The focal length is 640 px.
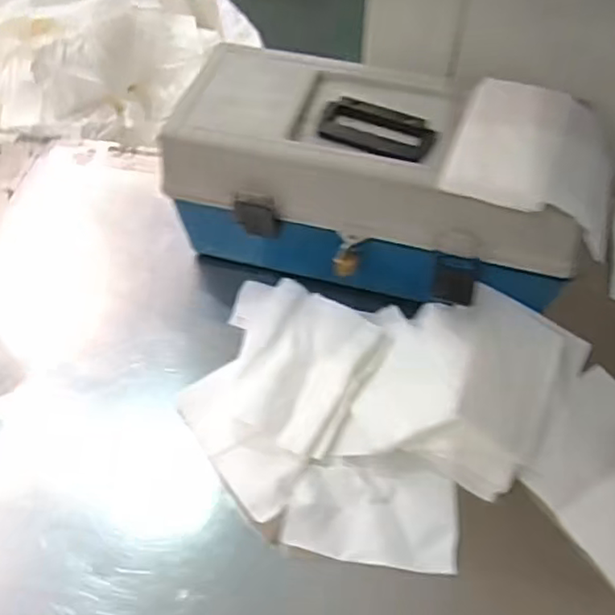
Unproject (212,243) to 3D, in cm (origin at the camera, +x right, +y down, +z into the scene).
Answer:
(-10.5, -7.1, 70.7)

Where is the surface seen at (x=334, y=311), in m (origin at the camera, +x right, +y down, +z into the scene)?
(0.027, 0.004, 0.642)

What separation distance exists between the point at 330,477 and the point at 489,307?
22.6cm

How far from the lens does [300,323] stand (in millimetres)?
626

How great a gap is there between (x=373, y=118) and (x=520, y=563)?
425 mm

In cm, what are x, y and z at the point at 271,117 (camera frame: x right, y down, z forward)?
(-3.4, -18.3, 61.2)

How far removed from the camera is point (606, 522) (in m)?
0.557

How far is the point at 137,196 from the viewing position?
0.818m

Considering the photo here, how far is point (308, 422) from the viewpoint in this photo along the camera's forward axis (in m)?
0.582

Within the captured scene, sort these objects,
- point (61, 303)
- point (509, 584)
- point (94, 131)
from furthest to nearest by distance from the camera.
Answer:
point (94, 131), point (61, 303), point (509, 584)

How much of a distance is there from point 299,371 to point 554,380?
0.824ft

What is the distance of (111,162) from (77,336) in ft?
0.830

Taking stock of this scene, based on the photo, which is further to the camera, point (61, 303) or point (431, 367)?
point (61, 303)

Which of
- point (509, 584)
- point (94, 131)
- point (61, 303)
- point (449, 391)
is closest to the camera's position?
point (509, 584)

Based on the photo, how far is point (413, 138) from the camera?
611 millimetres

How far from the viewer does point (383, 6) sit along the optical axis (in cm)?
68.6

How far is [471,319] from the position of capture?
62.0 cm

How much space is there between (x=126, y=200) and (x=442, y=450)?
0.509 metres

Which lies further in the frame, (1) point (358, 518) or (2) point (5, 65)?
(2) point (5, 65)

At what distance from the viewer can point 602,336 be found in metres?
0.688

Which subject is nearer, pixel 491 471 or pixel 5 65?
pixel 491 471

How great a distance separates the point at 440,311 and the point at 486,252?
83 mm

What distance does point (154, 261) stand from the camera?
2.589ft
